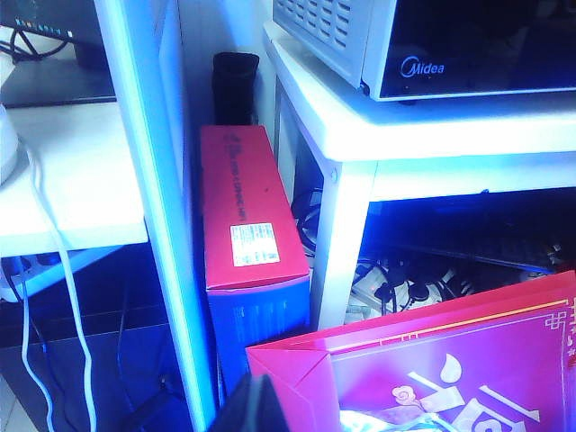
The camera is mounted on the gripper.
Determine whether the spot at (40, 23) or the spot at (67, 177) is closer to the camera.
spot at (67, 177)
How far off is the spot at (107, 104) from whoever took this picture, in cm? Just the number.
49.6
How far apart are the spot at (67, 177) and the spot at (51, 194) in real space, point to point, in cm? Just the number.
2.4
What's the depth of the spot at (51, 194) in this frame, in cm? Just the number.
34.5
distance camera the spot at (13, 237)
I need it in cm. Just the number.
31.5
